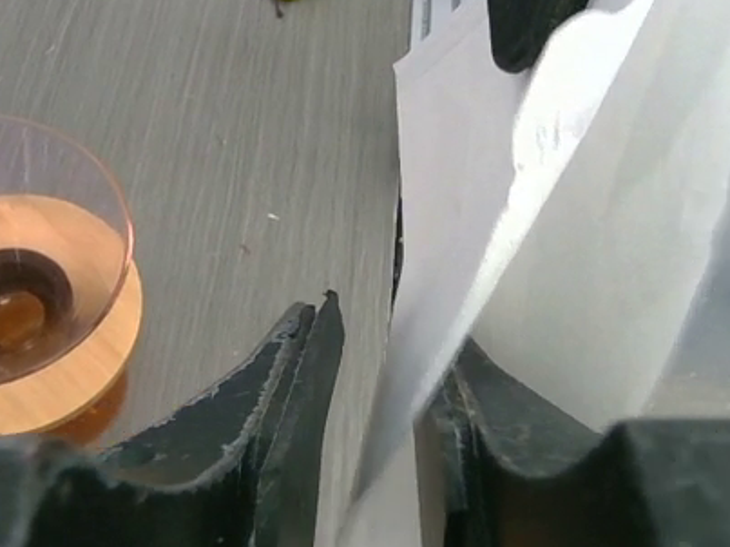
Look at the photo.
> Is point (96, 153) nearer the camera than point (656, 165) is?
No
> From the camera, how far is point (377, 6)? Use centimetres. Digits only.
66.2
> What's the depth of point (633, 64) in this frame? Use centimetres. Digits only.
8.7
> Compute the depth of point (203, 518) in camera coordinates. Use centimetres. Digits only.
5.0
